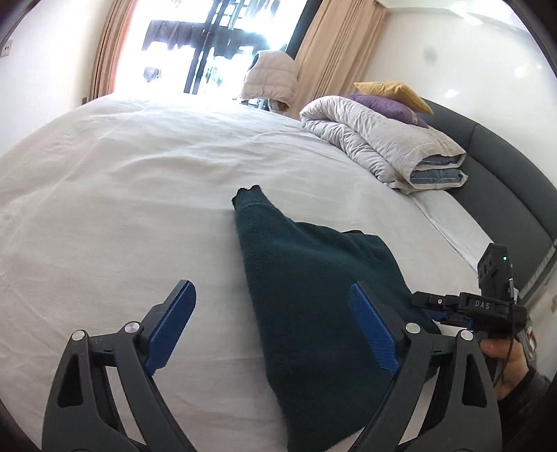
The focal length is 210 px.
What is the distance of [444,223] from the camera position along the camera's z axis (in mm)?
709

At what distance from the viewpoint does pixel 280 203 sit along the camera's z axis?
43.7 cm

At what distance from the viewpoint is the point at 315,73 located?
223.4 centimetres

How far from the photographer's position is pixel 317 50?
6.718ft

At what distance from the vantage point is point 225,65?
2431 mm

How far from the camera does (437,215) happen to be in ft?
2.43

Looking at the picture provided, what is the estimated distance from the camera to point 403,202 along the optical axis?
76.3 cm

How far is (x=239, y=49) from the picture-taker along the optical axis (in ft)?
7.46

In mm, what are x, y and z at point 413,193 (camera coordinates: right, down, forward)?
(677, -163, 872)

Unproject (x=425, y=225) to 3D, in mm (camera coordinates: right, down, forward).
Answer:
(585, -9, 676)

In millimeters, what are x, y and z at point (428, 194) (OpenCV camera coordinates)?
(717, -152, 792)

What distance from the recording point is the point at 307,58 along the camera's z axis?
83.48 inches
